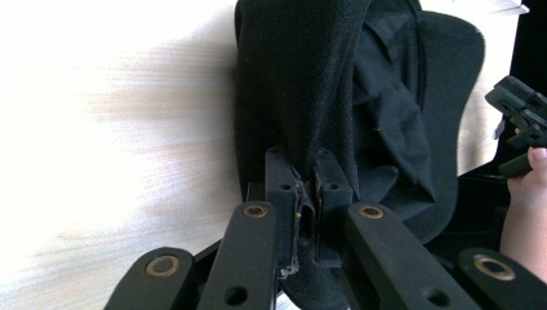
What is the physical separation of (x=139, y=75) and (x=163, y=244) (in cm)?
10.0

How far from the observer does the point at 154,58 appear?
0.151 m

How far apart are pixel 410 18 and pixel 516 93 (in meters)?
0.230

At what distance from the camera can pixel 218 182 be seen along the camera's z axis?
187mm

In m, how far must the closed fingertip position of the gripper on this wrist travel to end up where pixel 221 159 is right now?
0.087

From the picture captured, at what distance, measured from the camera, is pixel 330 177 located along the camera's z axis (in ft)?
0.291

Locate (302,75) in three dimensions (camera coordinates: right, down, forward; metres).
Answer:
(0.009, -0.025, 0.090)

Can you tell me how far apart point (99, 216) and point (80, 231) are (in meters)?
0.011

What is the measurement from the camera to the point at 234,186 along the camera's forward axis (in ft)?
0.639

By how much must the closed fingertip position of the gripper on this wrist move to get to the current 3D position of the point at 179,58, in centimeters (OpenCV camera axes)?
(-5.8, -5.0, 5.1)

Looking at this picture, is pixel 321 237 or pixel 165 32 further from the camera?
pixel 165 32

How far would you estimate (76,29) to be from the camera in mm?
129

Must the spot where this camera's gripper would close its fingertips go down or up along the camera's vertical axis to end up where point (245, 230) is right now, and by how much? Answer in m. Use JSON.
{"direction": "down", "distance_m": 0.022}

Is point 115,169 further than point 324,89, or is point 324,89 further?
point 115,169

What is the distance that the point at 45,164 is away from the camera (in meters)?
0.130

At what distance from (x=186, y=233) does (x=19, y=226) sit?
0.081 meters

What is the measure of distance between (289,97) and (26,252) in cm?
14.3

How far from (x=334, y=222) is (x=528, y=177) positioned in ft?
1.461

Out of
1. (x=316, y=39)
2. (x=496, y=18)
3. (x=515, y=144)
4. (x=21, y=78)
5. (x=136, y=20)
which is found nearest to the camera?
(x=316, y=39)

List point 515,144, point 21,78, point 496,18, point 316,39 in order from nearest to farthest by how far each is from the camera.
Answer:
point 316,39 < point 21,78 < point 515,144 < point 496,18

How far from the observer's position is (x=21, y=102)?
0.398 feet

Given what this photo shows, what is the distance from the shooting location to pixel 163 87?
15.6cm

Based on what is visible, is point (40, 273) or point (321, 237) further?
point (40, 273)

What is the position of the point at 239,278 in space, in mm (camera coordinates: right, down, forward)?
(-6, 23, 52)

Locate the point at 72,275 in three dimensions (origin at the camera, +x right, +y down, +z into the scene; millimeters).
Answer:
(-104, 63, 144)

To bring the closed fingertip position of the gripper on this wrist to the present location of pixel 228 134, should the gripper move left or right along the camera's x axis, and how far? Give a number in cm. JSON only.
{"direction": "left", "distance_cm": 3.4}

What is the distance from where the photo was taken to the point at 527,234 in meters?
0.417
